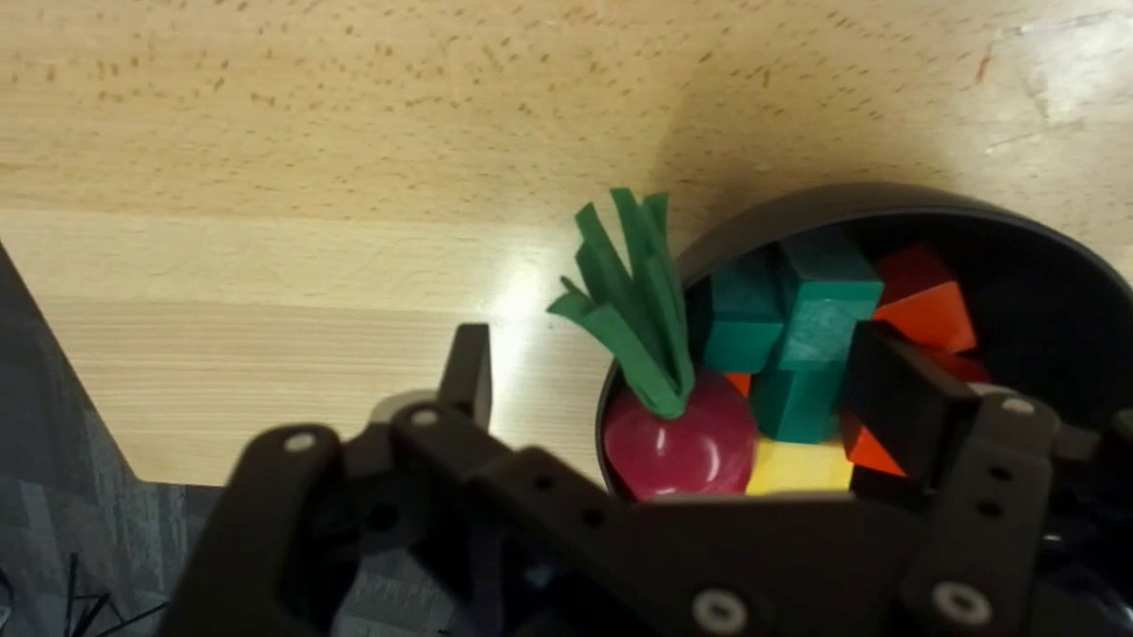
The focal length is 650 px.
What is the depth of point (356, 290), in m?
0.280
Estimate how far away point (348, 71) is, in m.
0.231
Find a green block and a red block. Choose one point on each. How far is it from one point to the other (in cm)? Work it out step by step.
Green block: at (745, 330), depth ≈ 20.7 cm
Red block: at (922, 306), depth ≈ 20.4 cm
Difference in the image plane ≈ 5.5 cm
Depth difference = 20.7 - 20.4 = 0.3 cm
Distance = √(difference in the image plane² + depth difference²) = √(5.5² + 0.3²) = 5.5 cm
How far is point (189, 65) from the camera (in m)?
0.238
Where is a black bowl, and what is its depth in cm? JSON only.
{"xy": [1048, 295], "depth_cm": 19.9}
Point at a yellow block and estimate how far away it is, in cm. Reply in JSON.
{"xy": [797, 467], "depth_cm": 23.6}
